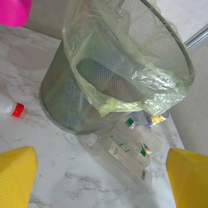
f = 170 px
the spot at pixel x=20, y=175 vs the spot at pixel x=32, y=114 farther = spot at pixel x=32, y=114
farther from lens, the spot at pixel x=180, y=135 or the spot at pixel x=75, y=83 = spot at pixel x=180, y=135
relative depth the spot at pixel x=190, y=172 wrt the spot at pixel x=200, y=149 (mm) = -669
